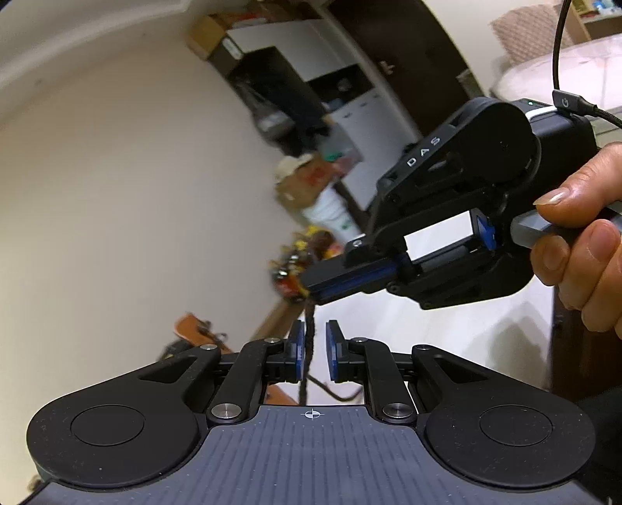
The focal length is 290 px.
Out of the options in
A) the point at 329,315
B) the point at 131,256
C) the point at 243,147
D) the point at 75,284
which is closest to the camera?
the point at 329,315

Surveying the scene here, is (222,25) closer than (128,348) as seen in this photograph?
No

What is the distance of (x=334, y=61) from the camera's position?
2.646m

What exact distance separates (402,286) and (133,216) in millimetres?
1877

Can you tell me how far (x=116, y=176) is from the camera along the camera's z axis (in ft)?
5.055

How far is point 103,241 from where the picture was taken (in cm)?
145.5

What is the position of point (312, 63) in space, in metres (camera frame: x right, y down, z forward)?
(0.026, -1.862, 2.392)

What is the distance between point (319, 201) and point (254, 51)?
1405 mm

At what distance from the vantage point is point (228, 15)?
1802mm

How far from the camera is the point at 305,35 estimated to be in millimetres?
2411

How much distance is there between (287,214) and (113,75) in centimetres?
187.3

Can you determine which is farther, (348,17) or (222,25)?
(348,17)

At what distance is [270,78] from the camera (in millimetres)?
2275

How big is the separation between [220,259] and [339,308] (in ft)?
5.469

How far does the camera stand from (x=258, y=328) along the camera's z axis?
6.800ft

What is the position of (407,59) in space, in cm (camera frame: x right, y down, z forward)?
(118.3, -237.3, 281.8)

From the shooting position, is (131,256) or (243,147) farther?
(243,147)

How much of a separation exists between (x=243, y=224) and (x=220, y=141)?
2.269ft

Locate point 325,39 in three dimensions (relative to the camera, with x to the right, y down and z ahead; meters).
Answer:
(0.180, -2.436, 2.644)

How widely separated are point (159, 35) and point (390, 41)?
8.493 feet

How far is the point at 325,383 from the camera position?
12.90 inches

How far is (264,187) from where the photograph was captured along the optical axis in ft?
7.514

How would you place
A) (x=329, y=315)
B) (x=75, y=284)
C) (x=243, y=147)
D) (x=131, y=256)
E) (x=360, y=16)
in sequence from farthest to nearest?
(x=360, y=16) → (x=243, y=147) → (x=131, y=256) → (x=75, y=284) → (x=329, y=315)
